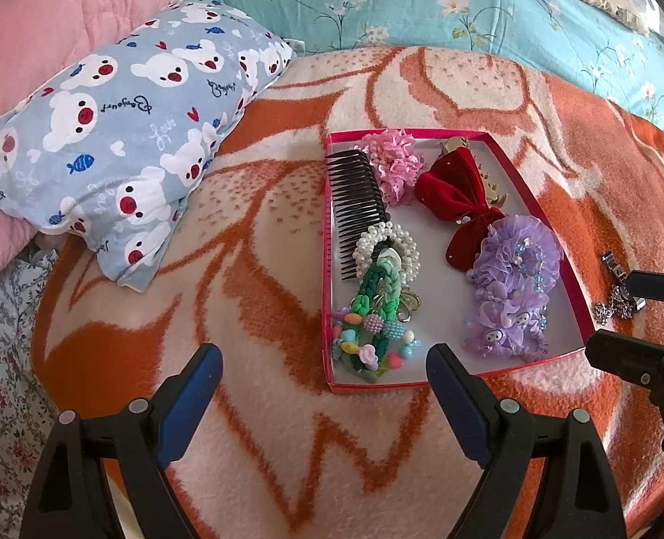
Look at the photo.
1. Compute the norm of the vector from the point at (x=142, y=119) to the point at (x=467, y=119). Use centimetres.
43.3
2. Distance of the point at (x=187, y=434) from the lens in centimetres?
7.3
3. Let me know the depth of the point at (x=387, y=185). Use centimetres.
26.4
4. Less than 20 cm from the camera: is that where the point at (x=370, y=460) is?
Yes.
5. Given the point at (x=495, y=286) and the point at (x=467, y=119), return the one closer to the camera.
point at (x=495, y=286)
6. Tell me how far it is between the point at (x=187, y=434) and the point at (x=387, y=185). Use centimetres.
25.5
7. need distance the point at (x=474, y=113) to the point at (x=370, y=460)
Use centimetres.
46.3
8. Who's farther from the camera here, the point at (x=142, y=119) or the point at (x=474, y=113)?
point at (x=474, y=113)
